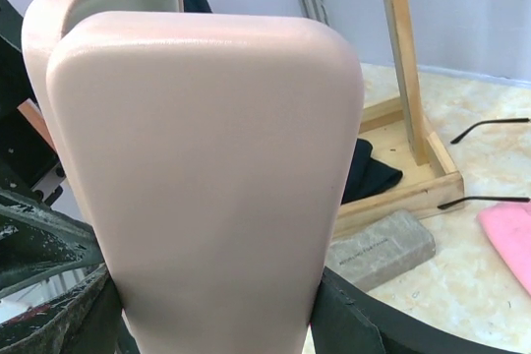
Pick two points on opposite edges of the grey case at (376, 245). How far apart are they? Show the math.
True size ≈ 7.3 cm
Opposite edges: (367, 226), (393, 278)
Apparent size = √((393 − 367)² + (278 − 226)²) = 58 px
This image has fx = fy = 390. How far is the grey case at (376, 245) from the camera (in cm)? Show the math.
Depth = focal length × true size / apparent size = 390 × 7.3 / 58 = 49.1 cm
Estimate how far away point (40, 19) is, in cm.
9.8
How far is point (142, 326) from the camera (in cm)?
14.0
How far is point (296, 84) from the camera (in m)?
0.074
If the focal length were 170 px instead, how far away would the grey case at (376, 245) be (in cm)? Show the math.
Depth = focal length × true size / apparent size = 170 × 7.3 / 58 = 21.4 cm
